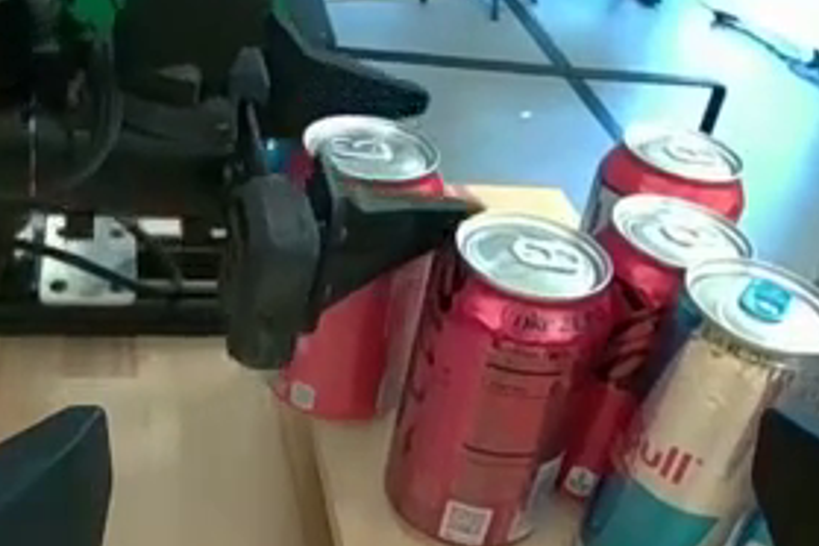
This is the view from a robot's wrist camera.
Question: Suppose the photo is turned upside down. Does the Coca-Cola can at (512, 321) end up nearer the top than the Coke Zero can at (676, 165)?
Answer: Yes

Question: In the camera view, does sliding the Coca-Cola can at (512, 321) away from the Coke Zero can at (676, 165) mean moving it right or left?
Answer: Left

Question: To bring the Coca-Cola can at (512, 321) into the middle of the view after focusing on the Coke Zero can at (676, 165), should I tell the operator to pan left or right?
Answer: Left

